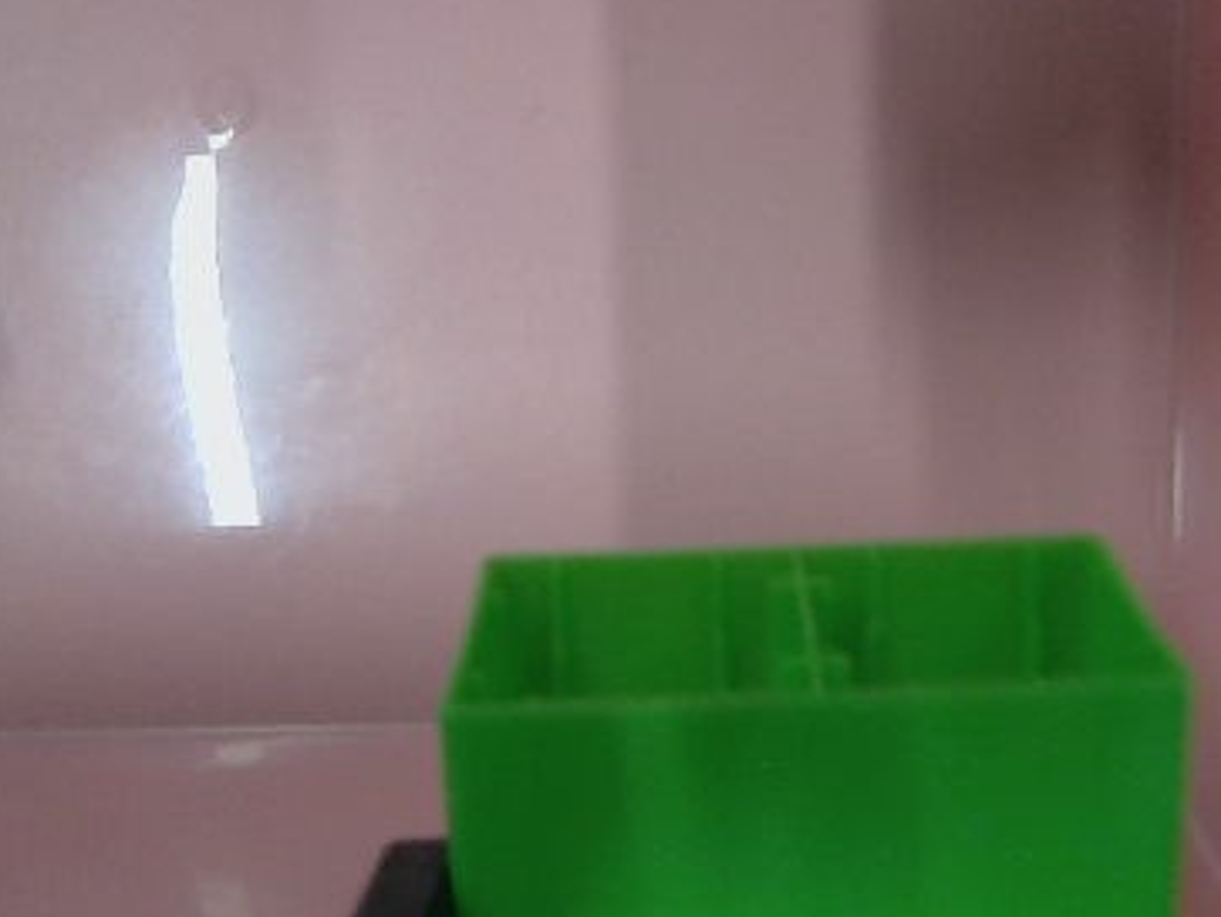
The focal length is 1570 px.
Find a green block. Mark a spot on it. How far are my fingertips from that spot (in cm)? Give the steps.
Where the fingertips would meet: at (857, 891), depth: about 16.0 cm
Green block: at (797, 800), depth: about 13.8 cm
Ahead = object depth - fingertip depth = 13.8 - 16.0 = -2.2 cm
Right of the fingertips: about -0.7 cm
Down from the fingertips: about -1.6 cm
Total distance = sqrt(ahead^2 + right^2 + down^2) = sqrt((-2.2)^2 + (-0.7)^2 + (-1.6)^2) = 2.8 cm
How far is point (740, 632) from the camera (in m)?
0.163
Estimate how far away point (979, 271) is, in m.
0.257
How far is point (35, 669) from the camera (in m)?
0.275
